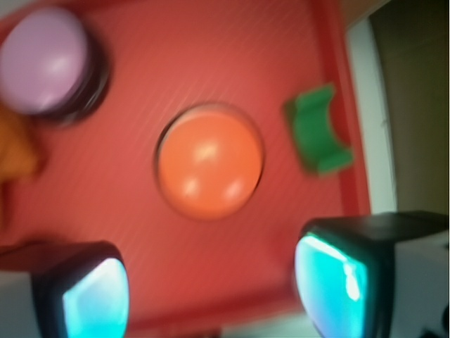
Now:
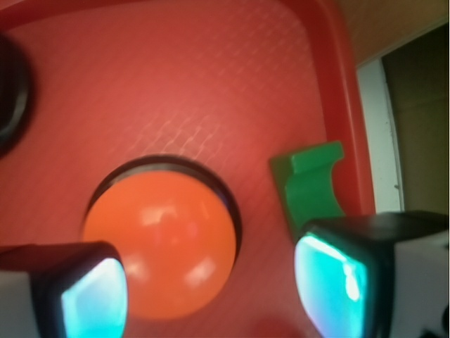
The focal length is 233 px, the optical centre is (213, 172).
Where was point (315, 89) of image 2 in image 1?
[317, 47]
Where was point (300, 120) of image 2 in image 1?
[306, 71]
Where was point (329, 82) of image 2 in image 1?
[327, 41]
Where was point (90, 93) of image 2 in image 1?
[154, 59]
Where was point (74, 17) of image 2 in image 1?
[136, 3]
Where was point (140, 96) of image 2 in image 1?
[189, 59]
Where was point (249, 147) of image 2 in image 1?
[268, 93]
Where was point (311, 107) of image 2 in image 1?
[314, 61]
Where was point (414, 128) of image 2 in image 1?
[395, 74]
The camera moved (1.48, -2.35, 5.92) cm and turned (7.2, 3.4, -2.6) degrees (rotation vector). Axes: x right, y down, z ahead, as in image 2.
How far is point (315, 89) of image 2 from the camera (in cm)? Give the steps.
Match in image 1: (317, 47)
Lens distortion: too large to triangulate
Estimated depth ≈ 14.2 cm
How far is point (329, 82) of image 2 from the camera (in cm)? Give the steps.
Match in image 1: (327, 41)
Lens distortion: too large to triangulate
Estimated depth ≈ 13.4 cm
